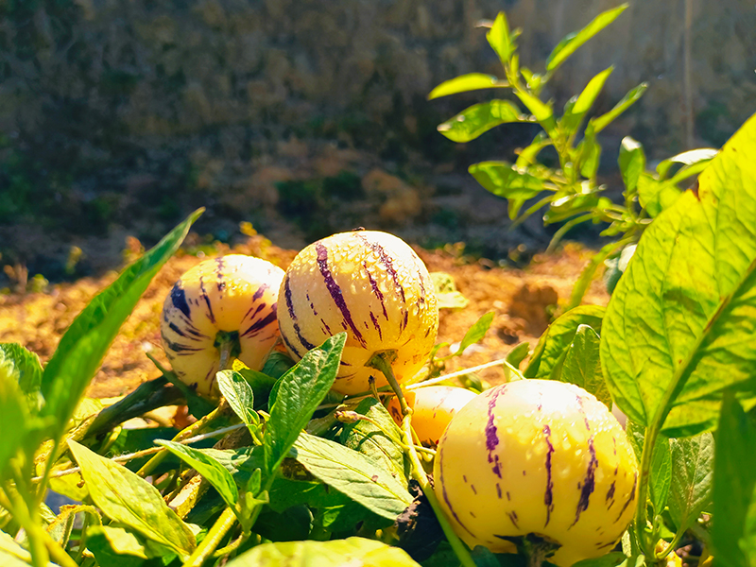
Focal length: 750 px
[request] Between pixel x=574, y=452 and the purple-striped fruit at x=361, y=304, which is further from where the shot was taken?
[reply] The purple-striped fruit at x=361, y=304.
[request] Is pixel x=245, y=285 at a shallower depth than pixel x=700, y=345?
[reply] No.
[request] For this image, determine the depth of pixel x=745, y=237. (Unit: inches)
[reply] 8.8 inches.
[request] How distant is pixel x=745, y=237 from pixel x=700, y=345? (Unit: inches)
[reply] 1.5 inches.
